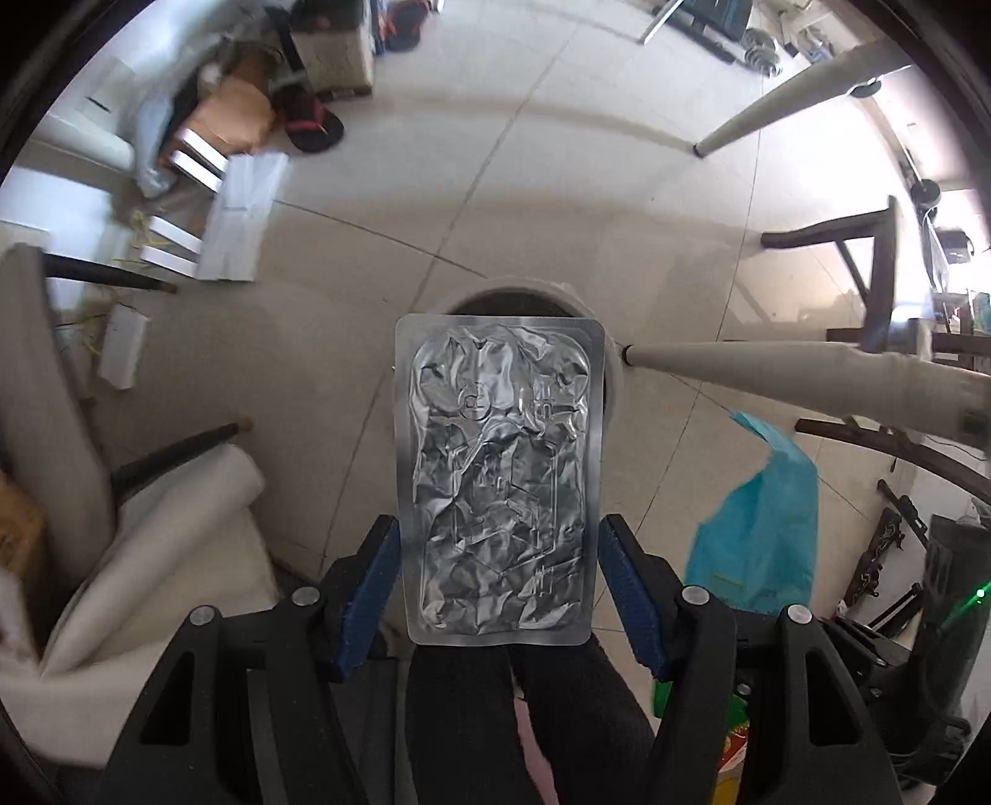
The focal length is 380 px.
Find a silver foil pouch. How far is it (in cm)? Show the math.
Pixel: (497, 400)
Edge pixels: (397, 479), (598, 483)
Size in the image = √((598 - 397)² + (483 - 479)²) = 201 px
True size ≈ 5.9 cm
Depth = focal length · true size / size in the image = 380 · 5.9 / 201 = 11.2 cm
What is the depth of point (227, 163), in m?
0.433
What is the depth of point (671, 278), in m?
0.638
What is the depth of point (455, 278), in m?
0.574
